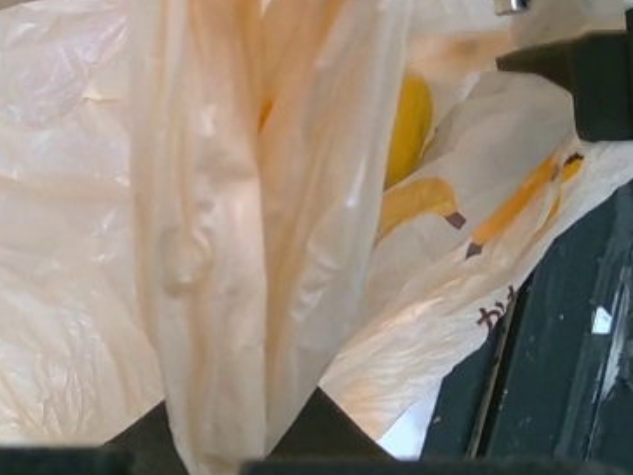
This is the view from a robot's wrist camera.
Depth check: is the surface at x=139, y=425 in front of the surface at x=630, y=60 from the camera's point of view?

Yep.

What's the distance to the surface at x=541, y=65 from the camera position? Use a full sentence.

The scene depth at the surface at x=541, y=65 is 0.192m.

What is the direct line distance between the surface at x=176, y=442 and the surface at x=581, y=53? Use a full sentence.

A string stretched from the surface at x=176, y=442 to the surface at x=581, y=53 would measure 0.114m.

